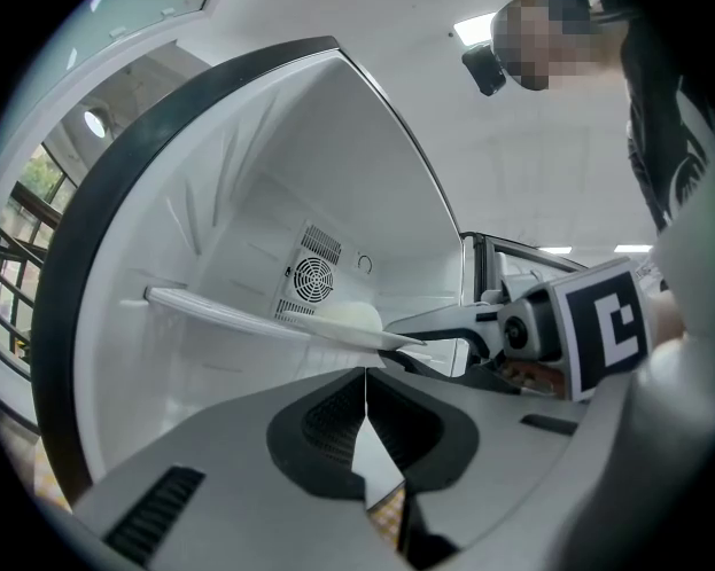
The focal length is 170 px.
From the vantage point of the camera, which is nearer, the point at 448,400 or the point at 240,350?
the point at 448,400

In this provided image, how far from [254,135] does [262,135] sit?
31 millimetres

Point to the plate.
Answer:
[333, 326]

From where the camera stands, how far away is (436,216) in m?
0.272

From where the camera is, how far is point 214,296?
194mm

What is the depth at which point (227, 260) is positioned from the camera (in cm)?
20.8

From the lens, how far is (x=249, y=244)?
23.0 centimetres

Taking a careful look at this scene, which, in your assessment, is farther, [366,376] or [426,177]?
[426,177]

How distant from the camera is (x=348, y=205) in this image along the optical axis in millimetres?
293

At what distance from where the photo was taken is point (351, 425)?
86mm

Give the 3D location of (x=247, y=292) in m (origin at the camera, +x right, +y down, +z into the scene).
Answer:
(-0.159, 0.011, 0.227)

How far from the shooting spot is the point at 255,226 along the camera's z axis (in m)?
0.235

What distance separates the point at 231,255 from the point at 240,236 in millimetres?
30

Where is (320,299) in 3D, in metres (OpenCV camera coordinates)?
(-0.068, 0.027, 0.316)

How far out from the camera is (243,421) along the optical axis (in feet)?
0.157

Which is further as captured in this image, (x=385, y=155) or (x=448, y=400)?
(x=385, y=155)

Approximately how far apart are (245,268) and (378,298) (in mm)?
290

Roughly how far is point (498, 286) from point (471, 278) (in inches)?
2.16
